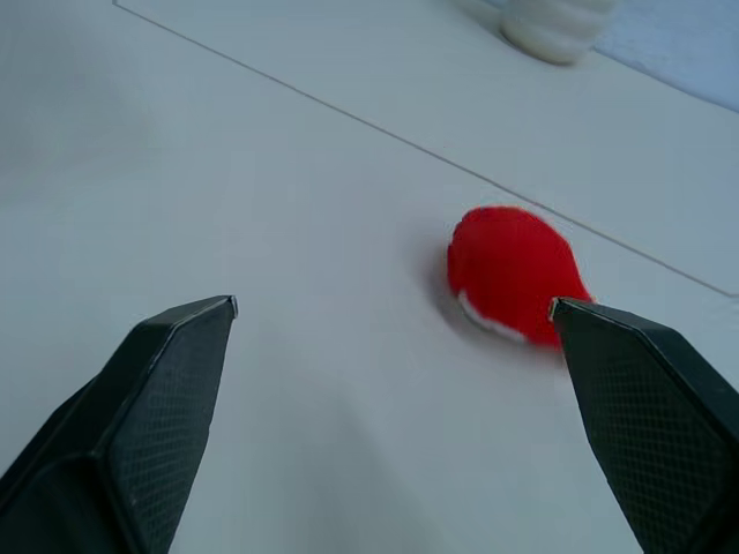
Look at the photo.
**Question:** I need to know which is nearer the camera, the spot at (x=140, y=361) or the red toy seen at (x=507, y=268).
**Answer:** spot at (x=140, y=361)

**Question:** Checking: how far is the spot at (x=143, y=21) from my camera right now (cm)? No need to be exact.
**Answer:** 31

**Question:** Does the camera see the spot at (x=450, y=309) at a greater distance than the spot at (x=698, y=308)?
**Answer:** No.

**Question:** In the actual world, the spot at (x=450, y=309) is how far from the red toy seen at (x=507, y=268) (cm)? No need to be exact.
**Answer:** 3

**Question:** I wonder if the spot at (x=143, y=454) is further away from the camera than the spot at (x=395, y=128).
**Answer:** No.

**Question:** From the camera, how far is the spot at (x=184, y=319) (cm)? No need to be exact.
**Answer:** 7

